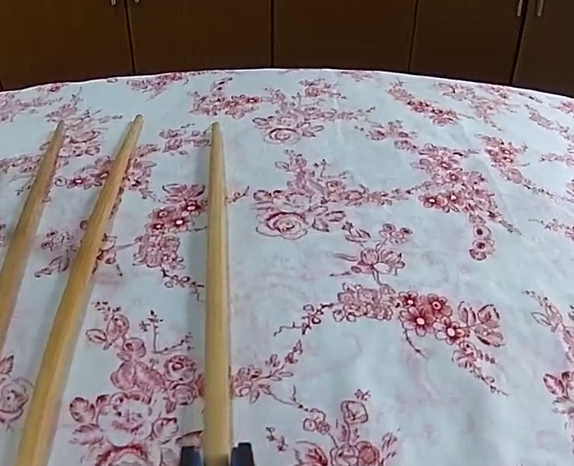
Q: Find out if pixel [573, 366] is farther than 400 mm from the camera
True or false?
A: false
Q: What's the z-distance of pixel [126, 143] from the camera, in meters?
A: Approximately 0.245 m.
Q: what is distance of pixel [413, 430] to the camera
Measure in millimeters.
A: The camera is 134 mm from pixel [413, 430].
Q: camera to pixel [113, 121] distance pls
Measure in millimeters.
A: 276 mm, roughly.
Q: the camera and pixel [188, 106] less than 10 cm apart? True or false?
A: false
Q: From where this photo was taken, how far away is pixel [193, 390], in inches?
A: I'd say 5.5 in.
